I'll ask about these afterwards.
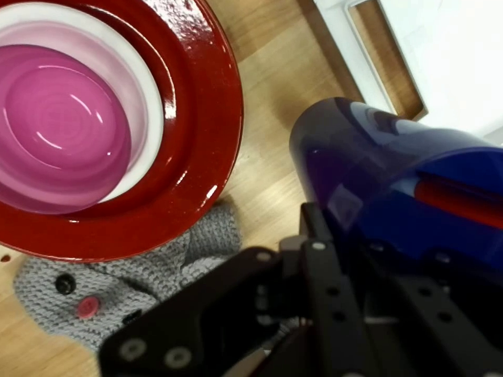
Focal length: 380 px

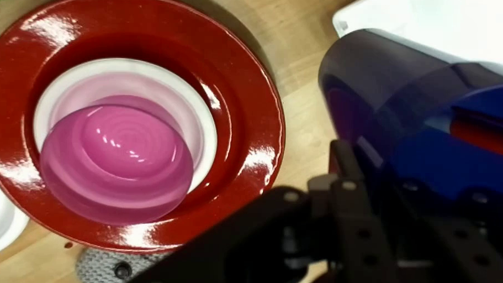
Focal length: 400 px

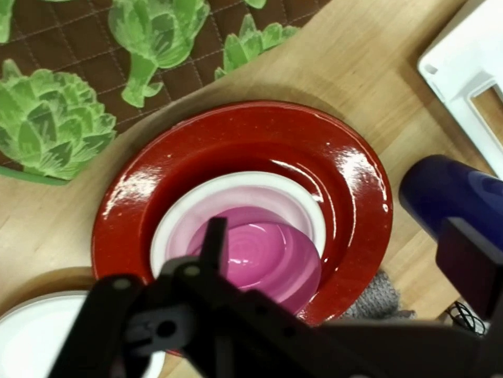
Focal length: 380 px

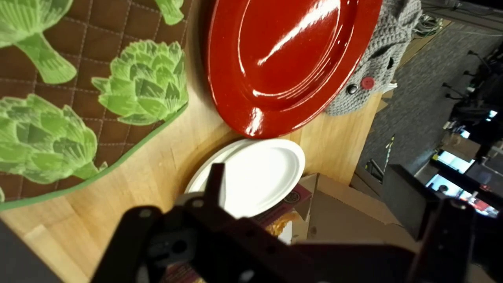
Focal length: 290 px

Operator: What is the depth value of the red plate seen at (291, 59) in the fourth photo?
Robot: 34.5 cm
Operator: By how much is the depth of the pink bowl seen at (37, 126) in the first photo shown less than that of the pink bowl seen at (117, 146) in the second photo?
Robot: 7.8 cm
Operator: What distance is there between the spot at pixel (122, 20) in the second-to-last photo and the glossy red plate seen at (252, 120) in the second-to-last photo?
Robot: 10.5 cm
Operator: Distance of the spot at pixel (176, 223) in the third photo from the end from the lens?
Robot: 41.4 cm
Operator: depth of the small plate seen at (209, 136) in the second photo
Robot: 36.7 cm
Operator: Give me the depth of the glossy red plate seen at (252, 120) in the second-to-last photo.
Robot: 28.1 cm
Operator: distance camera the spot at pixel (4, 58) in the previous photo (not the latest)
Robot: 22.6 cm
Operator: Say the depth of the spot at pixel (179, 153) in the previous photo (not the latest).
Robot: 28.2 cm
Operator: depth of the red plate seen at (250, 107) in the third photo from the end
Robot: 35.8 cm
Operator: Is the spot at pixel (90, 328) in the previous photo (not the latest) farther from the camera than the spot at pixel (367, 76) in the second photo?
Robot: no
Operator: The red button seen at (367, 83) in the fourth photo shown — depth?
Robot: 42.6 cm
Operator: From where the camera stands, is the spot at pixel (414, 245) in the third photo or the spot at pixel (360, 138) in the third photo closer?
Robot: the spot at pixel (360, 138) in the third photo
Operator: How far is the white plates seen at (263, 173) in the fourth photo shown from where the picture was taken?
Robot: 43.4 cm
